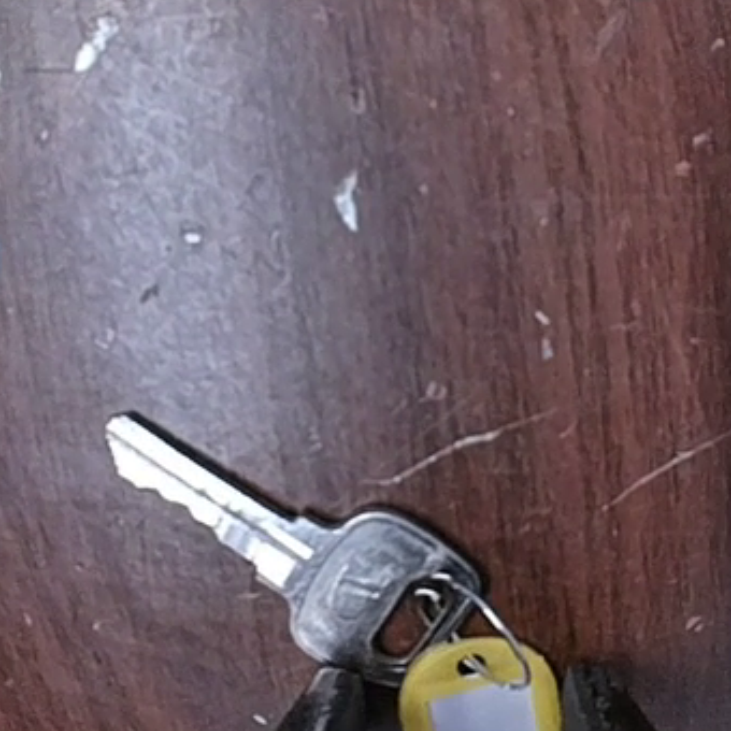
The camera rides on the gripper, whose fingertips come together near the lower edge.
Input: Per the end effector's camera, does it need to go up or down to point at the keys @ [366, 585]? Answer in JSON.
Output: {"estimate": "up"}
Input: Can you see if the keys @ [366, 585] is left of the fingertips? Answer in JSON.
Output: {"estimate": true}
